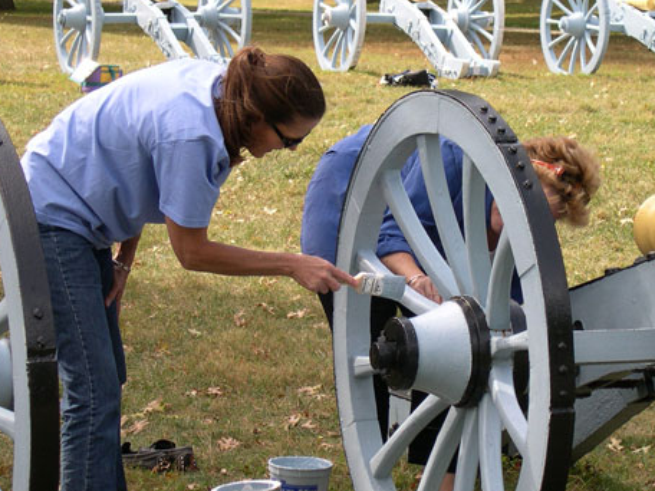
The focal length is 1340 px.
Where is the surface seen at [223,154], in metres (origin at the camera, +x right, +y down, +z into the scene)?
(-0.27, -0.24, 3.49)

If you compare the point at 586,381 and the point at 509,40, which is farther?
the point at 509,40

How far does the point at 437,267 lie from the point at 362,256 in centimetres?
33

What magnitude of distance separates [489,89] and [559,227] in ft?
17.7

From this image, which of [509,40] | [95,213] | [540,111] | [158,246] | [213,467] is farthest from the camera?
[509,40]

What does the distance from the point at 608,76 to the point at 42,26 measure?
30.8ft

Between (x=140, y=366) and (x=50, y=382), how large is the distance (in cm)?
366

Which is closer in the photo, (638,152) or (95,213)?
(95,213)

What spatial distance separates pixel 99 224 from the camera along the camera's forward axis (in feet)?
12.1

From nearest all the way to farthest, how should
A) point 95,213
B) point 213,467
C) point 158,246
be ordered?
point 95,213 < point 213,467 < point 158,246

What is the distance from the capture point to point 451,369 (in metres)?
3.44

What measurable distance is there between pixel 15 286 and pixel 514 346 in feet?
4.08

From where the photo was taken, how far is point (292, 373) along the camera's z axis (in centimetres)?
631

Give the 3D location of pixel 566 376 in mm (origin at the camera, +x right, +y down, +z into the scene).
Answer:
(543, 298, 3017)

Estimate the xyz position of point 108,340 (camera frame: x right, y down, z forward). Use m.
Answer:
(-0.60, 0.26, 3.69)

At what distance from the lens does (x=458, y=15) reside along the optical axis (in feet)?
53.2

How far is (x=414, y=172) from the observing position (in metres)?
4.18

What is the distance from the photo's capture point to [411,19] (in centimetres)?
1594

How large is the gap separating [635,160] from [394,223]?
611cm

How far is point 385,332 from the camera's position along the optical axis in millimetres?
3652

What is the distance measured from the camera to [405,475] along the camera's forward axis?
4.83 meters

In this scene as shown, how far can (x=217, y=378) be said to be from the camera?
20.6ft

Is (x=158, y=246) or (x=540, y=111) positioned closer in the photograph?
(x=158, y=246)
